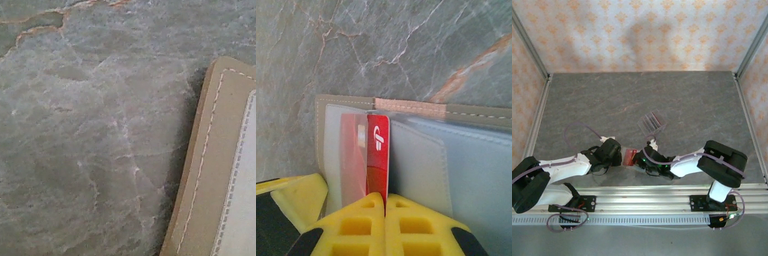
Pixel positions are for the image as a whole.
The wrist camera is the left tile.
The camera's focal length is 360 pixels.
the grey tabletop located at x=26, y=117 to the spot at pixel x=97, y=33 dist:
2.9 cm
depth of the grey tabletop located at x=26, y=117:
9.1 cm
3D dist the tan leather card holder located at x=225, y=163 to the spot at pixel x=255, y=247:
2.5 cm
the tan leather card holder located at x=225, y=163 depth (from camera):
9.6 cm
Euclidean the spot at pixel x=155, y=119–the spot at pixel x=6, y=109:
3.8 cm
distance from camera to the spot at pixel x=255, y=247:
9.5 cm
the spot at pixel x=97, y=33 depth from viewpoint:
9.6 cm
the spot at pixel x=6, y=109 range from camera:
9.0 cm
